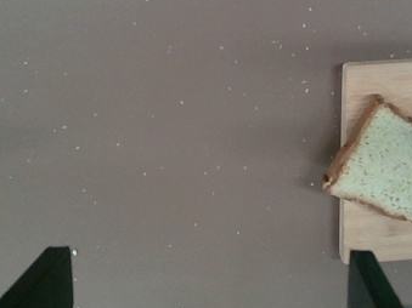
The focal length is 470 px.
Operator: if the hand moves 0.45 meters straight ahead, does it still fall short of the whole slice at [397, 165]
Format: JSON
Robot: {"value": false}
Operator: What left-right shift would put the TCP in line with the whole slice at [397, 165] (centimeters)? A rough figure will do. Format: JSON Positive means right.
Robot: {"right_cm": 17}
